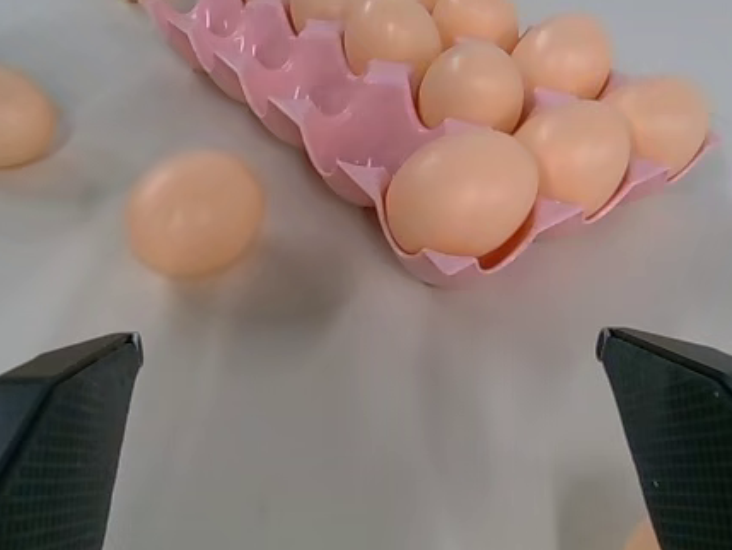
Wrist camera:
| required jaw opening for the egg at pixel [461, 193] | 46mm |
